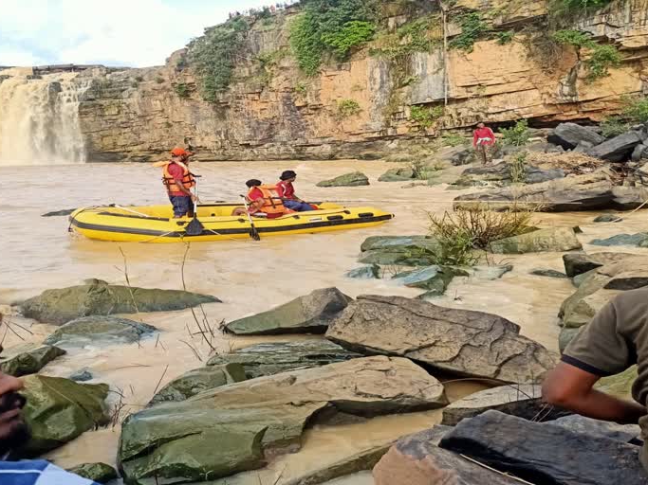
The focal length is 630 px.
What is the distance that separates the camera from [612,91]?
21.1 metres

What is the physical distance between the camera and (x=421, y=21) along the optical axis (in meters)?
25.0

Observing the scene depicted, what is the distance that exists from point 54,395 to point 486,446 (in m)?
2.35

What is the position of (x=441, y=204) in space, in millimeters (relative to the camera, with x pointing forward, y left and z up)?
(12871, -2416, 789)

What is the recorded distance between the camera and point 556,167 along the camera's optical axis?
590 inches

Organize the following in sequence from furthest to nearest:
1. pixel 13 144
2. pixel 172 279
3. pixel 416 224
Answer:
pixel 13 144, pixel 416 224, pixel 172 279

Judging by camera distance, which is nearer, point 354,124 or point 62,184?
point 62,184

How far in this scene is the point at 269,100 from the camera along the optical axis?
29710 millimetres

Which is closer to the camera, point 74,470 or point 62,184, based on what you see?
point 74,470

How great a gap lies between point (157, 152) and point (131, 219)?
2431cm

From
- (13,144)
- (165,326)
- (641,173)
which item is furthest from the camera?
(13,144)

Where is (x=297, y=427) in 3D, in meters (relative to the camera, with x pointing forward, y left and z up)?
(3.04, 0.13, -0.90)

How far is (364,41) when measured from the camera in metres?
26.4

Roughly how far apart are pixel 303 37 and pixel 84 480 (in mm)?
28521

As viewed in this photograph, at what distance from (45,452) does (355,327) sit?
1908 millimetres

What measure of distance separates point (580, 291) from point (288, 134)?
25.2 metres

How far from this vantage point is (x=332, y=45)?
27014 millimetres

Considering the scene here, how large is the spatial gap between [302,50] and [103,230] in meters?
20.1

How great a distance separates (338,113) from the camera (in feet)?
90.1

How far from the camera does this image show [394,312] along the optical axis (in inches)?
160

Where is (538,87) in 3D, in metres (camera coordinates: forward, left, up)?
(22.81, -7.83, 5.66)

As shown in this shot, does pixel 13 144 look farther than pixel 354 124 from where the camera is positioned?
Yes

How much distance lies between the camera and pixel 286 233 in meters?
10.2
